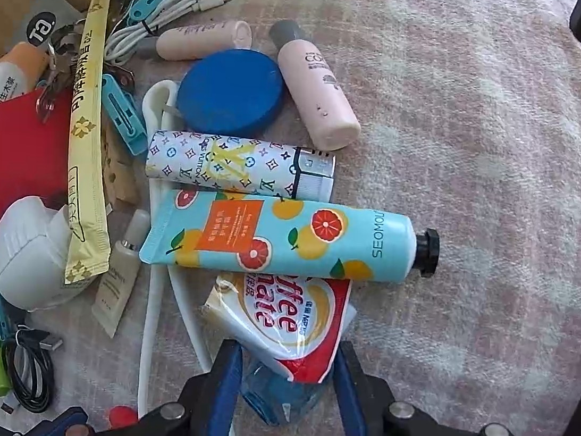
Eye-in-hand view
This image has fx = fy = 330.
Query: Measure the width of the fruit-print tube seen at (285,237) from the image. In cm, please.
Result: From the image, the width of the fruit-print tube seen at (285,237) is estimated at 2.8 cm.
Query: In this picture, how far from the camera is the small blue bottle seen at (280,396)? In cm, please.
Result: The depth of the small blue bottle seen at (280,396) is 11.6 cm.
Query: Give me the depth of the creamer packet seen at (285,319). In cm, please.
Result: From the viewpoint of this photo, the creamer packet seen at (285,319) is 11.6 cm away.
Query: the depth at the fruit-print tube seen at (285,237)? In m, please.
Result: In camera coordinates, the fruit-print tube seen at (285,237) has a depth of 0.116 m.
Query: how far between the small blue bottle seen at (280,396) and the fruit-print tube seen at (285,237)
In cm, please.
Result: The segment joining the small blue bottle seen at (280,396) and the fruit-print tube seen at (285,237) has a length of 5.9 cm.
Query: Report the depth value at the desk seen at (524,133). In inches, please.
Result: The desk seen at (524,133) appears at a camera distance of 4.3 in.
